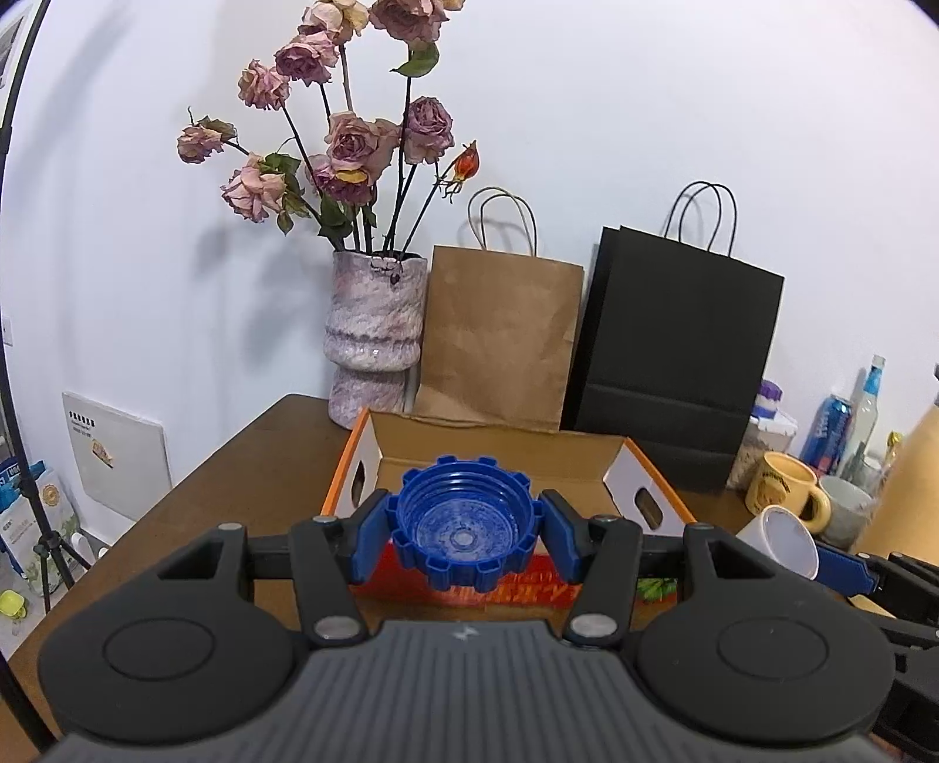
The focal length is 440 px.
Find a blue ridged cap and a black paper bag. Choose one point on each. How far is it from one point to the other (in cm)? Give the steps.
Blue ridged cap: pixel (464, 523), depth ≈ 14.8 cm
Black paper bag: pixel (679, 321), depth ≈ 50.4 cm
Gap in the image plane ≈ 30.2 cm
Depth gap = 50.4 − 14.8 = 35.6 cm
Straight-line distance = √(gap in the image plane² + depth gap²) = √(30.2² + 35.6²) = 46.7 cm
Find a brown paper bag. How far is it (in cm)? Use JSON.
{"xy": [500, 321], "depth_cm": 57.7}
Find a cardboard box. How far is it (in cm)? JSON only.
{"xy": [601, 472], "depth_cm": 55.0}
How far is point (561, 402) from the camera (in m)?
0.59
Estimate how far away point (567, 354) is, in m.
0.58
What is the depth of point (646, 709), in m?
0.04
